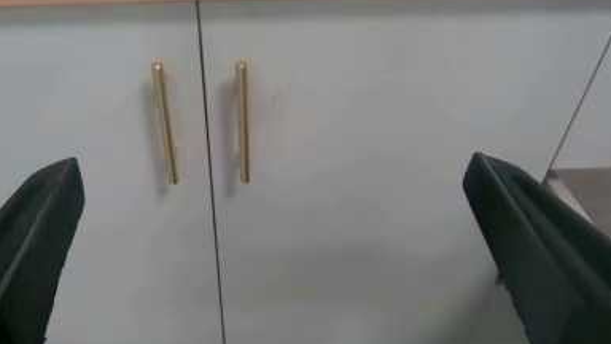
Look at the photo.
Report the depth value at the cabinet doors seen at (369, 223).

64.7 centimeters

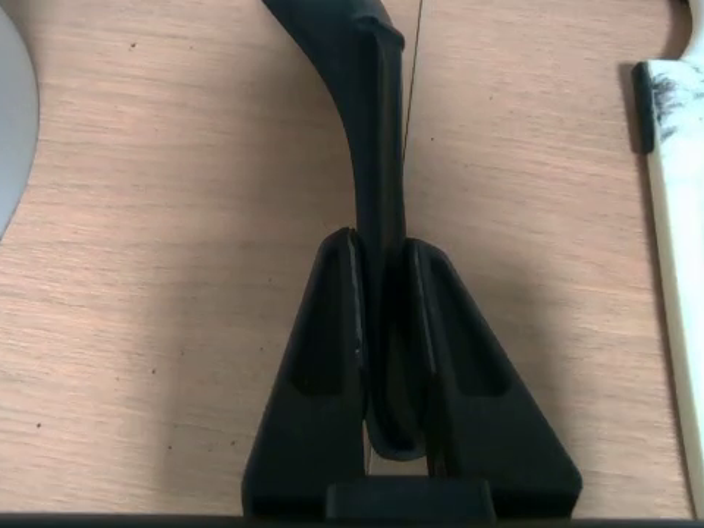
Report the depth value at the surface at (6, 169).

14.0 centimeters

